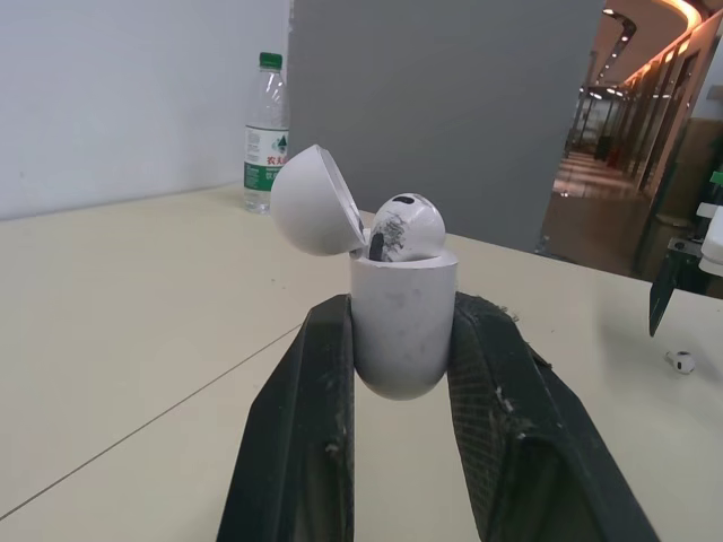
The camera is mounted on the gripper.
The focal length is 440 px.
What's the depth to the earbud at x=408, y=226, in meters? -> About 0.080 meters
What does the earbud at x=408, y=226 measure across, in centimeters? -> About 1.3 centimeters
